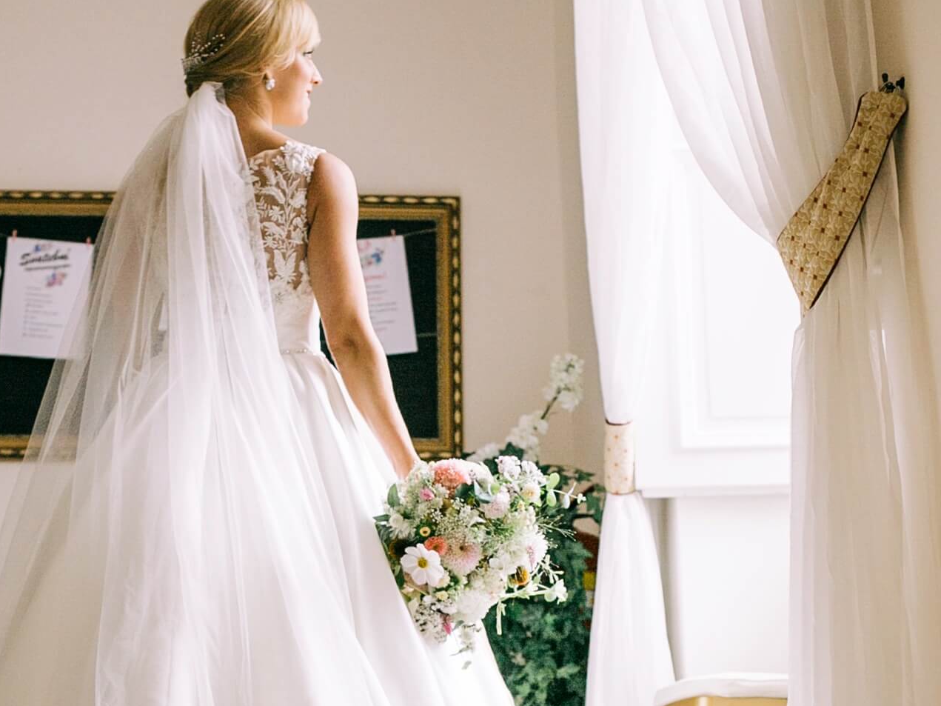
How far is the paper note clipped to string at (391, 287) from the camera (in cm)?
483.2
